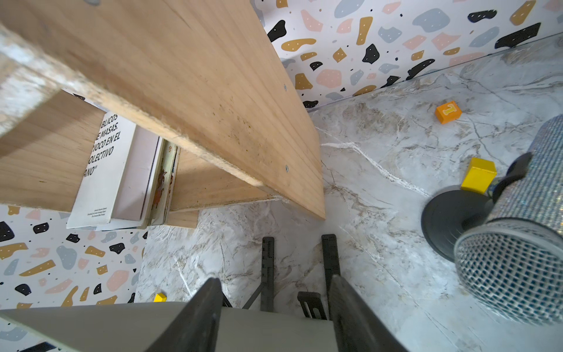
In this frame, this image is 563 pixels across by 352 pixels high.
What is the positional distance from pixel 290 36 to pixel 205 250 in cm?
52.7

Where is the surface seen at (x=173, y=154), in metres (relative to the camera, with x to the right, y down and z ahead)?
(-0.193, -0.035, 0.364)

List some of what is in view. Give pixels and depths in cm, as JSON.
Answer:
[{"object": "stand", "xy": [268, 268], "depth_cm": 44.7}]

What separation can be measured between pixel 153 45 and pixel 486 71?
0.55 m

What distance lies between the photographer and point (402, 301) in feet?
1.08

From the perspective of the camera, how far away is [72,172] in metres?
0.36

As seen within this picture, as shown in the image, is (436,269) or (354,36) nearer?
(436,269)

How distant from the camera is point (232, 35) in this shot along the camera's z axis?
18.8 centimetres

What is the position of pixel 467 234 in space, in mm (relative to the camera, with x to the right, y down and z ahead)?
(123, 36, 128)

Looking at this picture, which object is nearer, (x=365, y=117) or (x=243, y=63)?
(x=243, y=63)

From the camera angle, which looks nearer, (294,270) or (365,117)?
(294,270)

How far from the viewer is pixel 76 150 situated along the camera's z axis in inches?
14.46

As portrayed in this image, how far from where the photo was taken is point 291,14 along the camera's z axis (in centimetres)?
33.9

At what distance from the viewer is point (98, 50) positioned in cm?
8.5

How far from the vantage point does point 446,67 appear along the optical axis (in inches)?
16.61

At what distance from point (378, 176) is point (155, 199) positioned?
0.42 meters

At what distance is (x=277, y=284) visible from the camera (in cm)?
43.1

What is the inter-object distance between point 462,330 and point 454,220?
14.9cm
